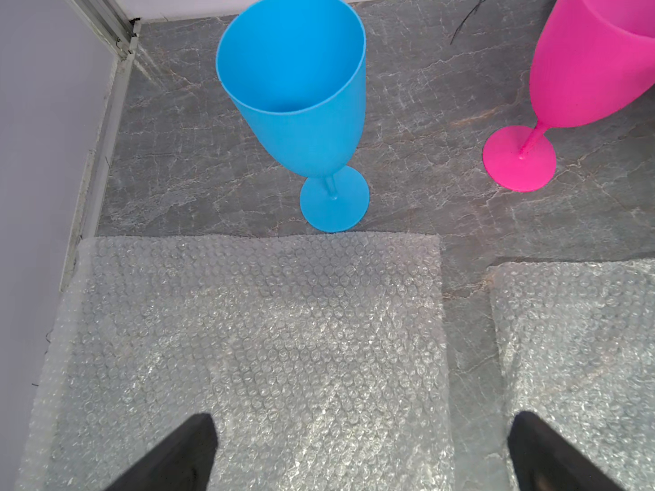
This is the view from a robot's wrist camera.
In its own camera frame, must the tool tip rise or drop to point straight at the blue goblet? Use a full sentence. Pointing the TCP at the blue goblet means moving it in the image up.
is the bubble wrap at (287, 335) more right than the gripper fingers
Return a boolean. False
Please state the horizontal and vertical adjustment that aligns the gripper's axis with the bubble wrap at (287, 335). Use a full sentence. The alignment correction needed for the bubble wrap at (287, 335) in the gripper's frame is 0.063 m to the left and 0.101 m down.
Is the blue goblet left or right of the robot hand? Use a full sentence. To grasp the blue goblet, the jaws have to slide left.
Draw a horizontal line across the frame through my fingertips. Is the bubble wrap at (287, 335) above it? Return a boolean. True.
